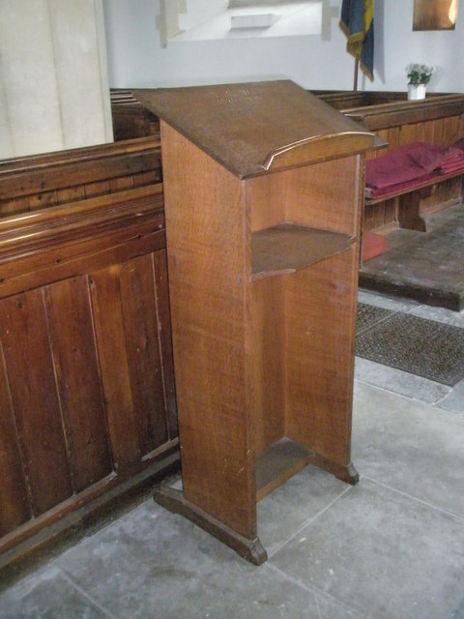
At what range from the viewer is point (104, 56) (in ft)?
6.82

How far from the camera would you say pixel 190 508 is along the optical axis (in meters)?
1.93

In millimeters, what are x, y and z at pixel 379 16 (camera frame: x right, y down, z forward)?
(1333, -2644, 5848)

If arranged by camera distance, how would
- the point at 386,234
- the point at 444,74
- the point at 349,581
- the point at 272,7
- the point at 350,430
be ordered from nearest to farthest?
1. the point at 349,581
2. the point at 350,430
3. the point at 386,234
4. the point at 444,74
5. the point at 272,7

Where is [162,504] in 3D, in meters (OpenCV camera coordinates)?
(-0.22, 0.61, 2.02)

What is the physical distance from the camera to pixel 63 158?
171 centimetres

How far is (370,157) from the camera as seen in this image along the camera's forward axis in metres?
4.30

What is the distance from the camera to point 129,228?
1832 millimetres

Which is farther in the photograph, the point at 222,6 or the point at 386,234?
the point at 222,6

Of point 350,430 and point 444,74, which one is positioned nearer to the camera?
point 350,430

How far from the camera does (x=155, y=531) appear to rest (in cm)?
192

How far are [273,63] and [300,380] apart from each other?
18.0 ft

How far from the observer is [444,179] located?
14.9ft

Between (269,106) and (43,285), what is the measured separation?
74 cm

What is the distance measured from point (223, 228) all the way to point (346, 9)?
5.01m

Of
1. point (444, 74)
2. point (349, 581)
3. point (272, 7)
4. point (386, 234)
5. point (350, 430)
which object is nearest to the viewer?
point (349, 581)

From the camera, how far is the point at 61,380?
5.82ft

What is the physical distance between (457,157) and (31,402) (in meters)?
3.81

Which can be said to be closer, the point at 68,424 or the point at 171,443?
the point at 68,424

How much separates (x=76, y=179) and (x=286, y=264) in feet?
1.98

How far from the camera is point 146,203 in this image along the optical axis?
1857 millimetres

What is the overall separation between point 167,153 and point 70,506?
1046mm

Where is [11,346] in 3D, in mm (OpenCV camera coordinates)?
(-556, 94, 1627)
